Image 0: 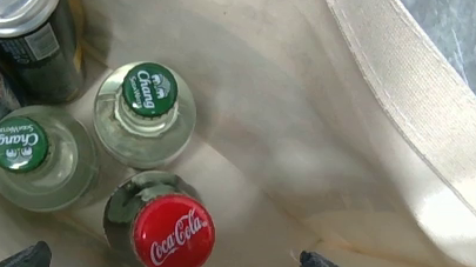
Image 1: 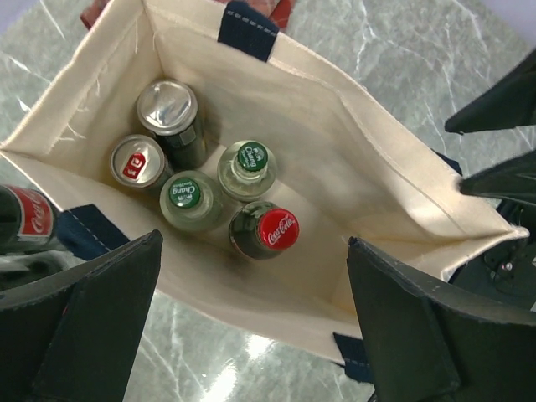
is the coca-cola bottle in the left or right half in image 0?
left
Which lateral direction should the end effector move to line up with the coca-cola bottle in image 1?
left
